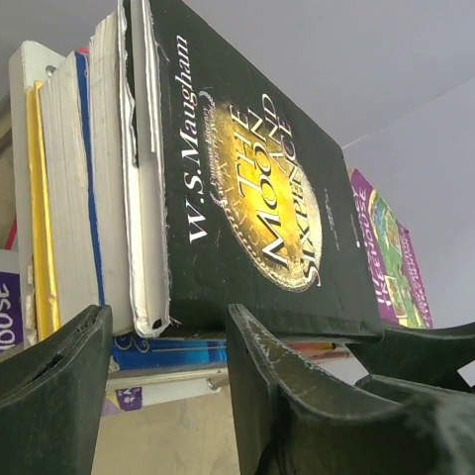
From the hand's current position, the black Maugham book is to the right.
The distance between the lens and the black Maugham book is 19 cm.
